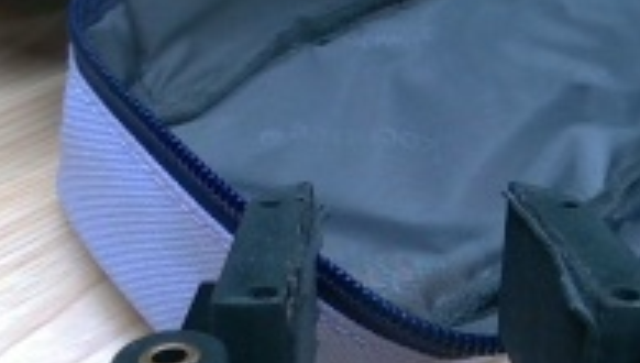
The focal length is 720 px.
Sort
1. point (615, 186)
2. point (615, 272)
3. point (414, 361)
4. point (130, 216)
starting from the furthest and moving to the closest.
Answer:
point (615, 186) → point (130, 216) → point (414, 361) → point (615, 272)

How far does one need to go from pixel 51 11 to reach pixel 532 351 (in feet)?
0.59

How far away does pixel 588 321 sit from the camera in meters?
0.07

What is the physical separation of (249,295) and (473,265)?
9.5 cm

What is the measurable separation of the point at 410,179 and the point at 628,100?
0.07 metres

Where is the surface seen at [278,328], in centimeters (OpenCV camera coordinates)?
(-0.4, 1.5, 7.2)

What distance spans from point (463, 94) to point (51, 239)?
0.364 feet

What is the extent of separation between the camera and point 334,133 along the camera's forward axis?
0.18 meters

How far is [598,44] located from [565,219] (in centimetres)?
14.4

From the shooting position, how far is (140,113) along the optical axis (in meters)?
0.12

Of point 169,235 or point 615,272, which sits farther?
point 169,235

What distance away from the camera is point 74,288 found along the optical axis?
15.0 centimetres

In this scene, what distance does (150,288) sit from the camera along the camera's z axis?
129 mm

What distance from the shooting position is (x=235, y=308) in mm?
72

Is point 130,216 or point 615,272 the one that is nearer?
point 615,272

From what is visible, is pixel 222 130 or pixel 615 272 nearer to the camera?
pixel 615 272

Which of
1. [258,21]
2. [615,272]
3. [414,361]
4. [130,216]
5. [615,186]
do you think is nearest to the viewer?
[615,272]

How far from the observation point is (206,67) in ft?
0.63

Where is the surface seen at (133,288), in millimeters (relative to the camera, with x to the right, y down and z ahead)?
(-36, 21, 140)

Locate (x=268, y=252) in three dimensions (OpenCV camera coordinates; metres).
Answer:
(-0.006, 0.008, 0.081)

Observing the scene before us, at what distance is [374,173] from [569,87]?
6.7cm

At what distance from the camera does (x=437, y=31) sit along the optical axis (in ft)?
0.70

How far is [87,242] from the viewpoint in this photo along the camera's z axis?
5.94 inches
